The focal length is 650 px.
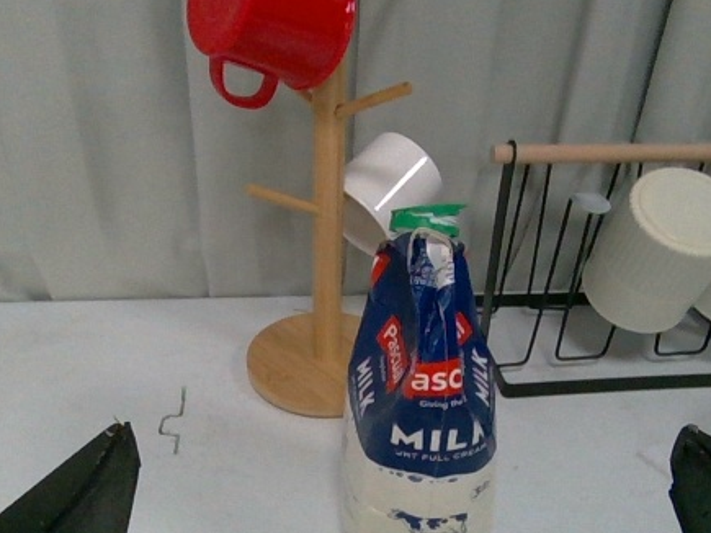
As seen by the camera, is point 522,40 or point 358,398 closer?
point 358,398

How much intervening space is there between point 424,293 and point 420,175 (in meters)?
0.230

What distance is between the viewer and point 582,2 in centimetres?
48.9

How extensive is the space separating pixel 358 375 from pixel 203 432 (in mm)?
184

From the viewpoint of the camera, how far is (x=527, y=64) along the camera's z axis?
0.511 meters

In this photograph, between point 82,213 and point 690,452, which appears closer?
point 690,452

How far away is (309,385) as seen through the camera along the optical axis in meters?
0.483

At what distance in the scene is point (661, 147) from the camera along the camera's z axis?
19.08 inches

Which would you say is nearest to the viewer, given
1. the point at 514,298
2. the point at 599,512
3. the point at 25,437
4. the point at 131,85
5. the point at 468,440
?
the point at 468,440

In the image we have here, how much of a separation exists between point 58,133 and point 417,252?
34.4cm

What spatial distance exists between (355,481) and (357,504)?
1.2 centimetres

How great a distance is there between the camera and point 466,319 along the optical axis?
269 millimetres

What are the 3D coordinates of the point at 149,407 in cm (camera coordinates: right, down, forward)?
(-15.2, 10.4, 47.3)

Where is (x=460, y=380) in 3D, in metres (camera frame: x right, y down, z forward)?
(0.042, 0.046, 0.265)

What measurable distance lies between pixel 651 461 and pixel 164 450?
13.13 inches

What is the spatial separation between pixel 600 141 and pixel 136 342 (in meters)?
0.423

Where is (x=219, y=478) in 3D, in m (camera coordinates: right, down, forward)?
(-0.088, 0.138, 0.417)

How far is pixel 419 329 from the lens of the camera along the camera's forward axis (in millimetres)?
259

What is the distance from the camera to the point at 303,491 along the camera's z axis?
0.410 m

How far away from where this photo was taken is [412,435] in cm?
27.2

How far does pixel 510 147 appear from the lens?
18.44 inches

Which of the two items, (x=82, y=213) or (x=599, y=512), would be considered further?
(x=82, y=213)

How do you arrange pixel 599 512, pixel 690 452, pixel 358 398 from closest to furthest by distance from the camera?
pixel 690 452 → pixel 358 398 → pixel 599 512
